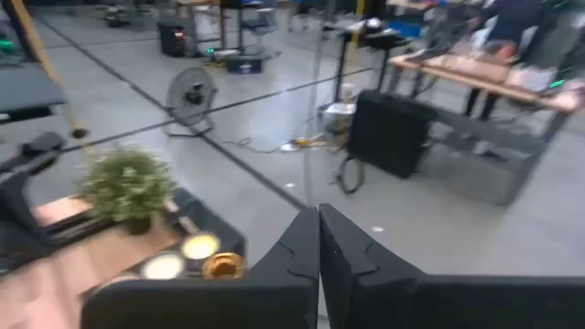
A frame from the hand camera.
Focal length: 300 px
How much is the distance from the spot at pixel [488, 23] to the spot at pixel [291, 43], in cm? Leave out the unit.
421
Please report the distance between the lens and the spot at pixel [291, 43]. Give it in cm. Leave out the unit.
604
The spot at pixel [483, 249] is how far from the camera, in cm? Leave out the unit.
187
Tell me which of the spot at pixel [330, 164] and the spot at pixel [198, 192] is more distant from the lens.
spot at pixel [330, 164]
